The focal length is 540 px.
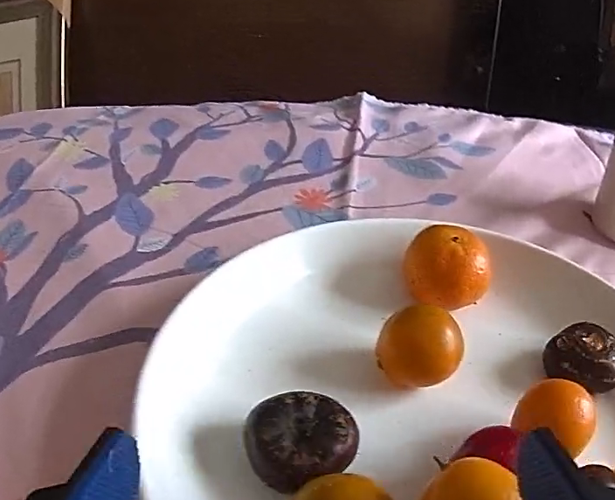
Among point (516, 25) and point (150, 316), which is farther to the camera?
point (516, 25)

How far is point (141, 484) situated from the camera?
0.155 metres

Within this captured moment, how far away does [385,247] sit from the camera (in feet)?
0.965

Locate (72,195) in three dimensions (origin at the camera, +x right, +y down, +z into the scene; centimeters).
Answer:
(-17.3, -4.2, 36.8)

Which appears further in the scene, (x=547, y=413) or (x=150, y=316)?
(x=150, y=316)

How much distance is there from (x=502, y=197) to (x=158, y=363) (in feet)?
0.994

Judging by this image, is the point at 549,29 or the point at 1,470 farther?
the point at 549,29

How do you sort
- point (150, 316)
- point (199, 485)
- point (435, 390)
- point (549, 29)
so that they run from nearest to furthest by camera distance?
point (199, 485) < point (435, 390) < point (150, 316) < point (549, 29)

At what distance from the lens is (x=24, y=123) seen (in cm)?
47.3

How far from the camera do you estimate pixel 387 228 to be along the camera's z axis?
29.7 cm

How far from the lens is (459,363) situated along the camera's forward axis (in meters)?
0.225

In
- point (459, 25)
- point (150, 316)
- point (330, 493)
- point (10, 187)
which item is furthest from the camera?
point (459, 25)

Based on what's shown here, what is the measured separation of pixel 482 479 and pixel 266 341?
132 mm

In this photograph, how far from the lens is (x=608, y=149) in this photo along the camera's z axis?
0.508m

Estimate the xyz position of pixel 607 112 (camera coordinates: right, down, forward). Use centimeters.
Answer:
(64.9, -31.3, 101.8)

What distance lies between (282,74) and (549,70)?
54.1 centimetres

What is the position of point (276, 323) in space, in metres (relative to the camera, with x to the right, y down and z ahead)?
(-0.015, 0.035, 0.257)

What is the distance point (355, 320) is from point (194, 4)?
91.0 cm

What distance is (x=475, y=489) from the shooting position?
136 mm

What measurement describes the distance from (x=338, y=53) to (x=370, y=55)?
0.065 meters

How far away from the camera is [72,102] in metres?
1.021

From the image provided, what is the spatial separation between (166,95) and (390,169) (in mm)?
757

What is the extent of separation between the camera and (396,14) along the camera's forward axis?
0.994 metres
